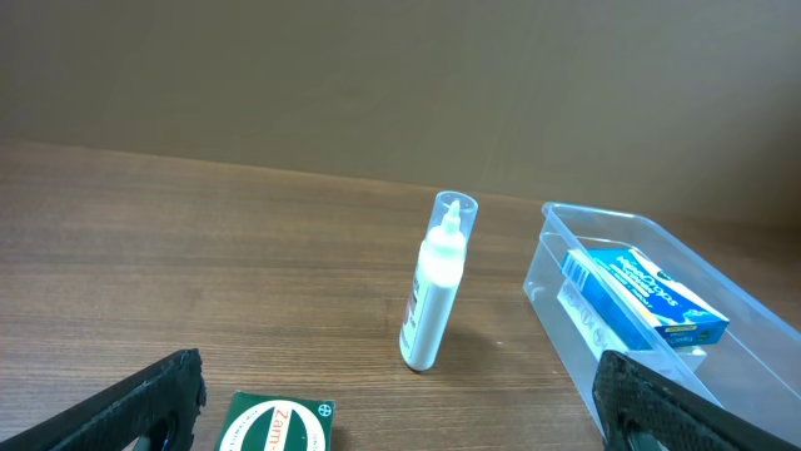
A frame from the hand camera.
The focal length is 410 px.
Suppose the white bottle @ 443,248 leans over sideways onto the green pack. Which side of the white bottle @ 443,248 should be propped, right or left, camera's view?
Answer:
Left
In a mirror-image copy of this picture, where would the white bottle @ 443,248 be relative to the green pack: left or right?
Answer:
Left
